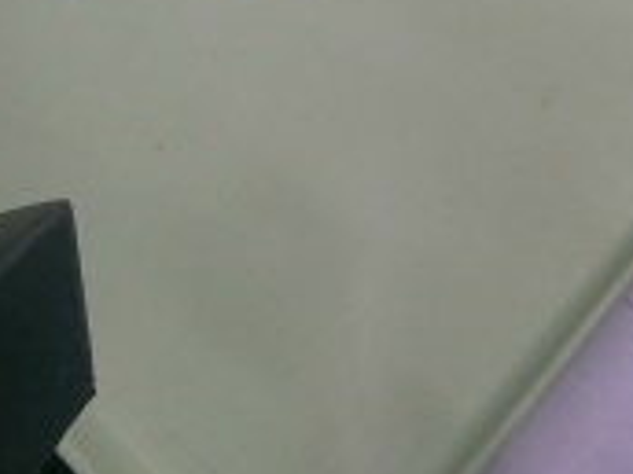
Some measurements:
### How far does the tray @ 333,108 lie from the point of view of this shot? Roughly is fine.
approx. 21 cm

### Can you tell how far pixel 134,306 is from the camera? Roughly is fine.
approx. 20 cm

